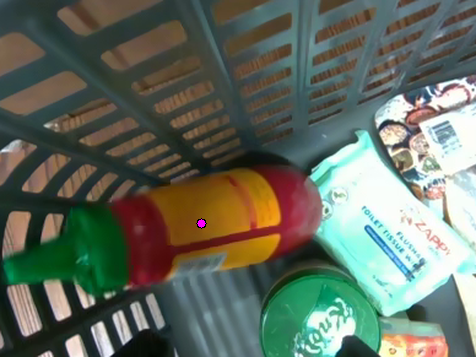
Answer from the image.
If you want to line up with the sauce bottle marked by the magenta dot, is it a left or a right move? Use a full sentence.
In this image, the sauce bottle marked by the magenta dot sits on the gripper's left.
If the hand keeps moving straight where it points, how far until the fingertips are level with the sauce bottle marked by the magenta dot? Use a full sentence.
Measured along the approach axis, the fingertips are short of the sauce bottle marked by the magenta dot by 9.7cm.
